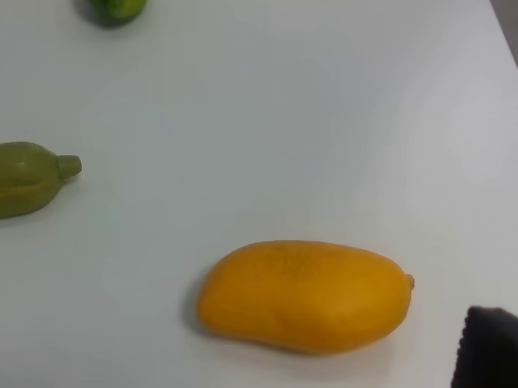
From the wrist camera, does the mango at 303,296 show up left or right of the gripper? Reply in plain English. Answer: Pretty sure it's right.
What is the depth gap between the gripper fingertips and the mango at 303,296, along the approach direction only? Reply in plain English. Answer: Looks like 18.9 cm.
